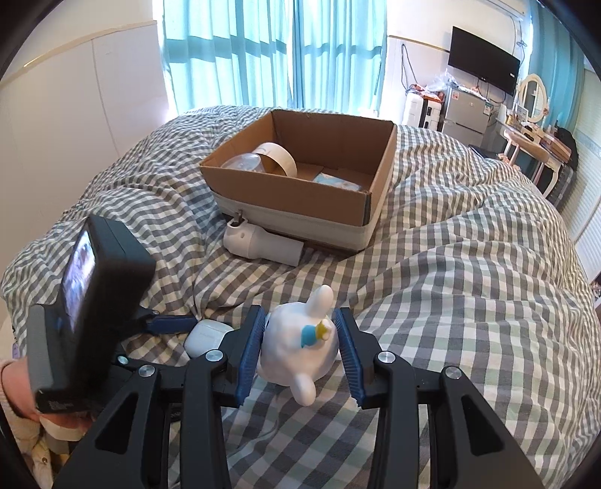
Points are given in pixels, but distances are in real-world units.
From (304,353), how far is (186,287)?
7.48 inches

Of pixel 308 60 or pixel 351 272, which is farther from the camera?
pixel 308 60

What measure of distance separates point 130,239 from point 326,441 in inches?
5.60

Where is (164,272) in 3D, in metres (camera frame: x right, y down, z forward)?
(-0.146, 0.022, 0.217)

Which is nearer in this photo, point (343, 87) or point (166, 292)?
point (166, 292)

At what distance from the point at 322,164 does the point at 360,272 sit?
9.52 inches

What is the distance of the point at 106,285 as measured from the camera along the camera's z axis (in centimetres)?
7.1

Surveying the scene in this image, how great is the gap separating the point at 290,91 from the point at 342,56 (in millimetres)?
651

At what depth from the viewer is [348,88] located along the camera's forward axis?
1.87 metres

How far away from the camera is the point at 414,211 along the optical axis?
11.84 inches

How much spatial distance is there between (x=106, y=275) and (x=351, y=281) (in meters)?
0.22

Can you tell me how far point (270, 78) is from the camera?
149.3cm

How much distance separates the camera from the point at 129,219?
23.5 centimetres

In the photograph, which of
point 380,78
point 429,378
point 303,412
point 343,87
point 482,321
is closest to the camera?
point 429,378

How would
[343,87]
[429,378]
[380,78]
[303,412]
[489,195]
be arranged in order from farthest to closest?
[343,87] → [380,78] → [489,195] → [303,412] → [429,378]

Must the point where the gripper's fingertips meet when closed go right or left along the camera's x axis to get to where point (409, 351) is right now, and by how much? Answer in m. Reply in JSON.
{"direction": "right", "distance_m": 0.066}

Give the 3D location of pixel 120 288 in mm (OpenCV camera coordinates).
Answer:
(-79, 16, 78)

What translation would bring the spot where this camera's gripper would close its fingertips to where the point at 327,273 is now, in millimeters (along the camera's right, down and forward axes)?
(29, -13, 131)

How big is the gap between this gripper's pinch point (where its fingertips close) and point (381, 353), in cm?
6.2

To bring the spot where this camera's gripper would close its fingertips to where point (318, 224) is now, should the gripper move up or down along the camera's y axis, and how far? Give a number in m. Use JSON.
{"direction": "up", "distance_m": 0.067}

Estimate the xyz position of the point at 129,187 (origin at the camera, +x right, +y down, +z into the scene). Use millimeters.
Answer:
(-280, -106, 291)

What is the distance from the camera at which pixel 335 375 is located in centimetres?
11.8

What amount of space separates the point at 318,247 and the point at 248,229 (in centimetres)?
9.0

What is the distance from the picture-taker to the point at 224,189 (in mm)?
274

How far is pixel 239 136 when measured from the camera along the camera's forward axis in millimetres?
312

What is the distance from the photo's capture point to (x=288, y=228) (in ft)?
0.92

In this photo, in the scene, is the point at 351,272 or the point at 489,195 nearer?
the point at 351,272
